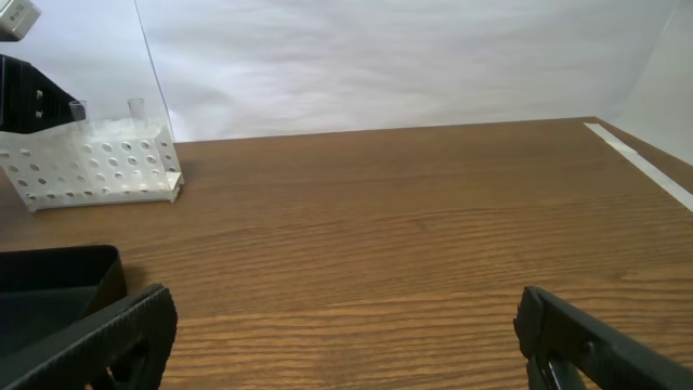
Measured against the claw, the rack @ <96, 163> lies left.
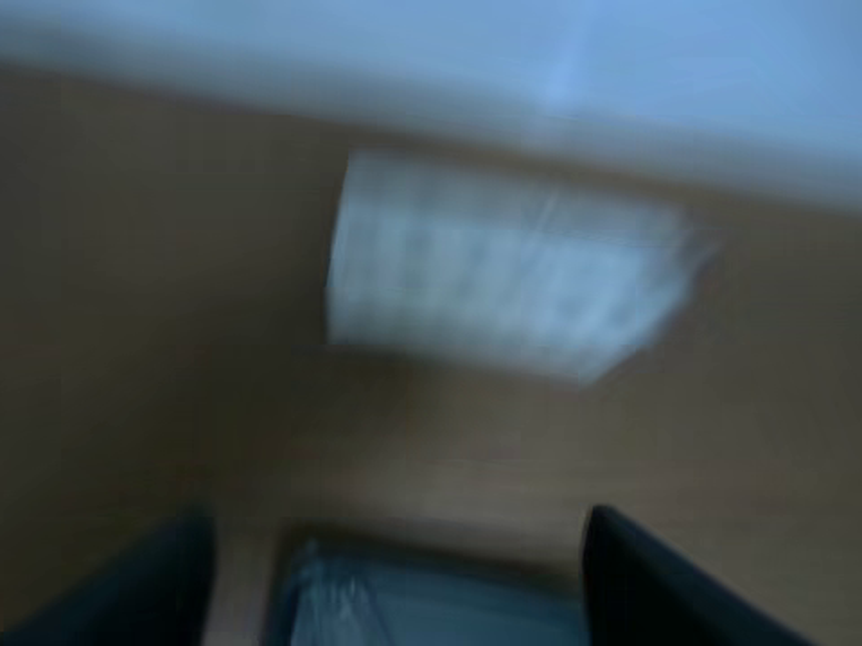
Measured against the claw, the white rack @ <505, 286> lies right.
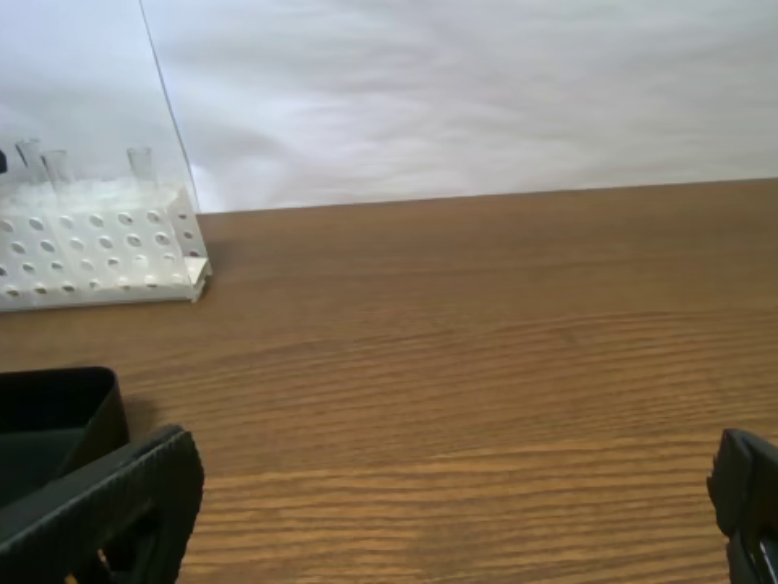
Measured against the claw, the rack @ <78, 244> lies left.
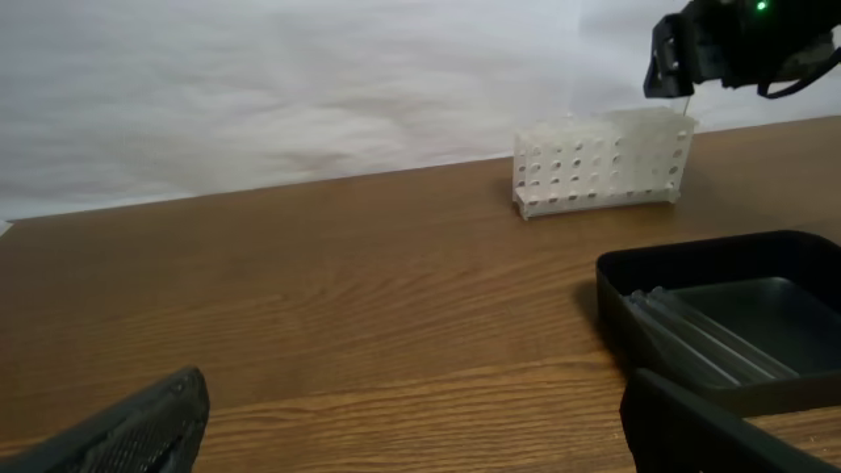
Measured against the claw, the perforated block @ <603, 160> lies right.
